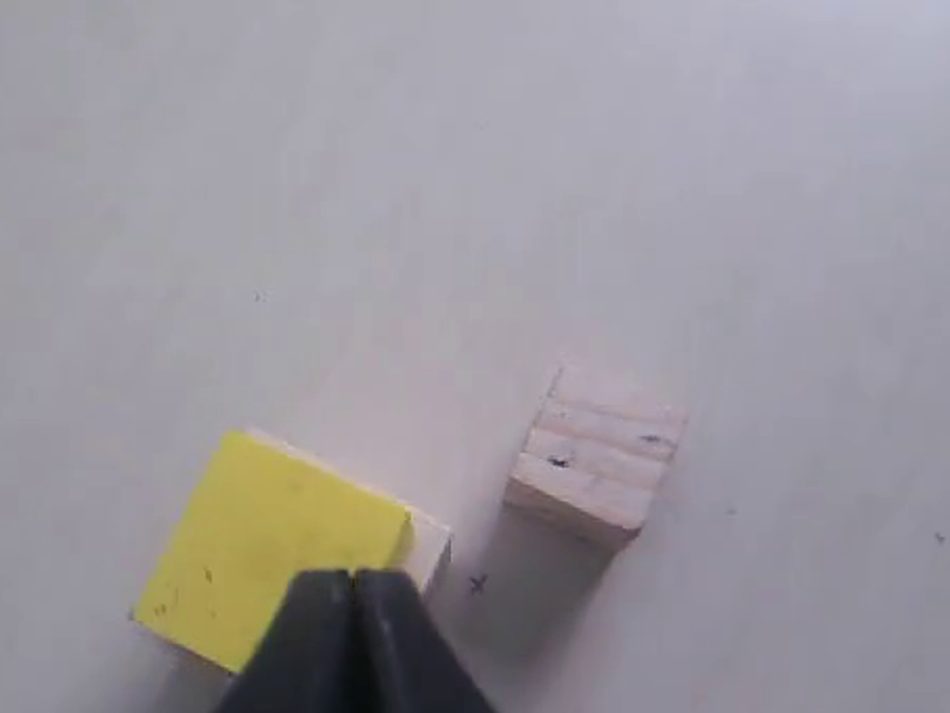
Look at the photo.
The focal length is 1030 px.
width of the smallest cube at pixel (598, 449) in scene: 0.048 meters
farthest of the smallest cube at pixel (598, 449) and the yellow cube at pixel (267, 519): the smallest cube
measured distance the smallest cube at pixel (598, 449) to the yellow cube at pixel (267, 519): 0.147 meters
